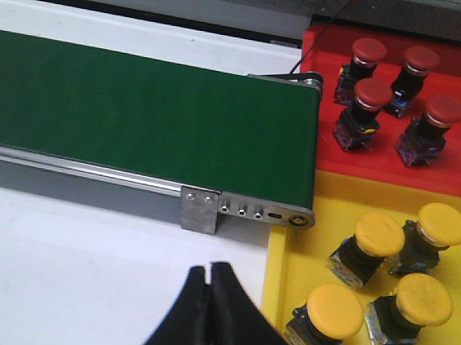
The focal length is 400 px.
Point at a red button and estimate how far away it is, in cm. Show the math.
Location: (373, 91)
Opposite edges: (355, 86), (392, 98)
Span in pixels = √((392 - 355)² + (98 - 86)²) = 39 px
Actual span ≈ 3.8 cm
Depth = focal length × actual span / span in pixels = 400 × 3.8 / 39 = 39.0 cm
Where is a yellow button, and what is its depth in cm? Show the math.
Location: (334, 309)
Opposite edges: (308, 311), (362, 311)
Span in pixels = 362 - 308 = 54 px
Actual span ≈ 3.6 cm
Depth = focal length × actual span / span in pixels = 400 × 3.6 / 54 = 26.7 cm
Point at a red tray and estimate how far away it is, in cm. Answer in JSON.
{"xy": [380, 163], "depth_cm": 45.1}
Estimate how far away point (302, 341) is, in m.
0.303
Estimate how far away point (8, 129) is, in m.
0.356
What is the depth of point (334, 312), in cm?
27.2
